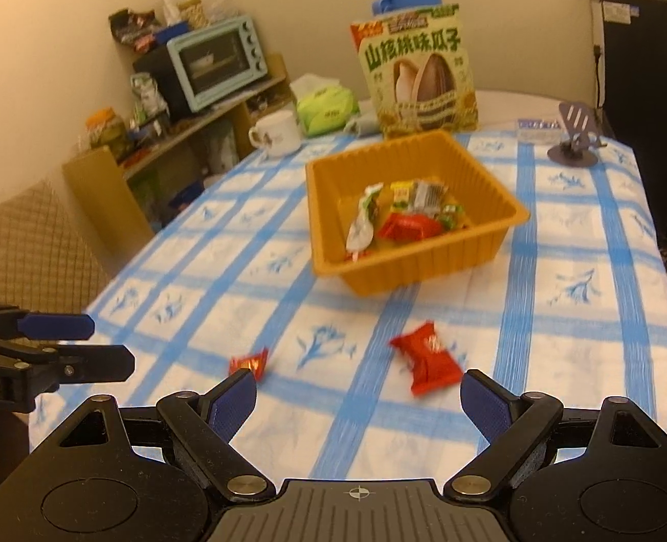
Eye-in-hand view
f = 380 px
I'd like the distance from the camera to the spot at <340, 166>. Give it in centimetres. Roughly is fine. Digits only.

55

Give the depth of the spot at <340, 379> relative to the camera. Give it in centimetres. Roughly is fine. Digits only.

33

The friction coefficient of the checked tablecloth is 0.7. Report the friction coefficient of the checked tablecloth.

The friction coefficient of the checked tablecloth is 0.7.

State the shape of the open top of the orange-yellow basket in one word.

Rectangular

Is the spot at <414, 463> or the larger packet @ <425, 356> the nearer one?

spot at <414, 463>

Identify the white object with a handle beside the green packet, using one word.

Mug

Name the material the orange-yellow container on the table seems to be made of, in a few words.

Molded plastic

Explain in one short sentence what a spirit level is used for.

A spirit level is used to check whether a surface is perfectly horizontal or vertical.

